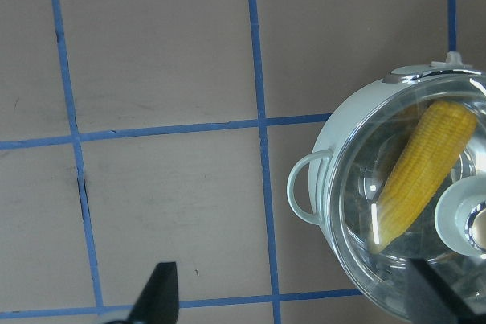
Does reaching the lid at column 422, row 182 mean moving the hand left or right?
Right.
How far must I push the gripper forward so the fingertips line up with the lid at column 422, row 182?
Approximately 219 millimeters.
